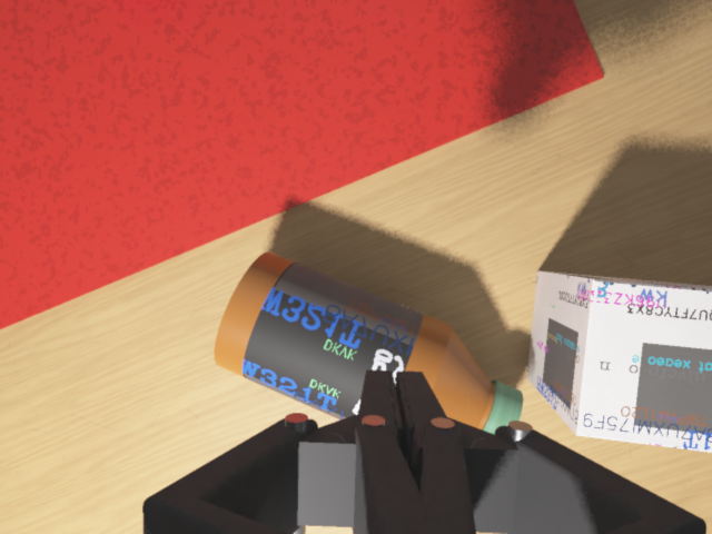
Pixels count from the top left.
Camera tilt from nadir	7 degrees
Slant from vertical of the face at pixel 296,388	51 degrees
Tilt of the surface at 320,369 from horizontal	8 degrees
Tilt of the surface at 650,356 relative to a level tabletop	0 degrees
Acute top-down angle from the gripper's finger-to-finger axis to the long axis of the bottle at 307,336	20 degrees
